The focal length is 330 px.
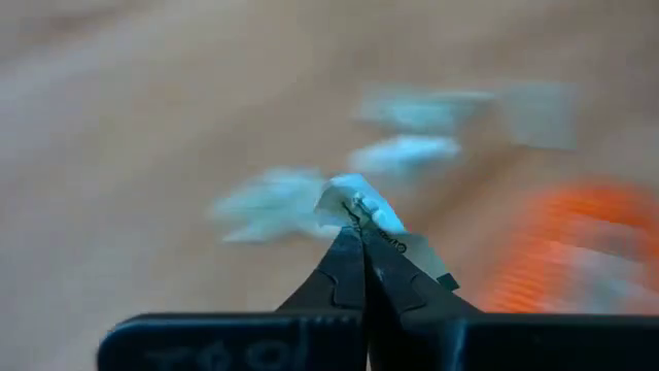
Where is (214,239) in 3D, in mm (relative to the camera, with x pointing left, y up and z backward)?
(81, -35, -231)

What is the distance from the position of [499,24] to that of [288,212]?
0.26 m

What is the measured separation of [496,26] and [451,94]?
8.7 cm

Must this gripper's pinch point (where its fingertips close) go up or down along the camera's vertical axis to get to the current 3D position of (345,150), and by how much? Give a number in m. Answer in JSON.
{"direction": "up", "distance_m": 0.048}

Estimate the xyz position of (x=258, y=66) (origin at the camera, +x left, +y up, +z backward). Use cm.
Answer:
(5.4, 9.0, -24.7)

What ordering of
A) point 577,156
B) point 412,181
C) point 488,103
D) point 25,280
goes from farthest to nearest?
point 577,156
point 488,103
point 412,181
point 25,280

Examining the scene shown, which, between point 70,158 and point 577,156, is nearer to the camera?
point 70,158

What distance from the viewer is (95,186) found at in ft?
0.70

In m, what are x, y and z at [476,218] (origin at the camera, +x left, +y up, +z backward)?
(-0.126, -0.026, -0.289)

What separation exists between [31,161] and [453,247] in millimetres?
307

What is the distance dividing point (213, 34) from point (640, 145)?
43.0 centimetres

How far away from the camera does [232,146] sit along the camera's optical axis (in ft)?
0.78

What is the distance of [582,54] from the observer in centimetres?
33.4

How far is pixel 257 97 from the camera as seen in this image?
0.24m

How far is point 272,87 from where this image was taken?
0.815ft

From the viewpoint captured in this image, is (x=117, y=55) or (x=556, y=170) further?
(x=556, y=170)

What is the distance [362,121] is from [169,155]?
145mm

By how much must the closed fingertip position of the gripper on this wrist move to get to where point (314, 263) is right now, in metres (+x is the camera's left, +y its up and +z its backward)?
(0.023, -0.037, -0.140)

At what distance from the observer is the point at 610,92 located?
1.119 ft

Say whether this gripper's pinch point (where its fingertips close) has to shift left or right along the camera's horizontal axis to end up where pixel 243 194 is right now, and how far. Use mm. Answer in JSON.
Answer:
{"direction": "left", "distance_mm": 73}

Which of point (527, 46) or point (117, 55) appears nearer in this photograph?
point (117, 55)

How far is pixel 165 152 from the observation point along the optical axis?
0.23 m

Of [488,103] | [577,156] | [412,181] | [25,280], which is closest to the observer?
[25,280]

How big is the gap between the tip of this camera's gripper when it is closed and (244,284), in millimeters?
153

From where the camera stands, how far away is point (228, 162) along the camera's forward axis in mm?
237

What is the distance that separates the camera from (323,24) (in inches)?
10.34

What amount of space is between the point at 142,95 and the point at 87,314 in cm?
14.6
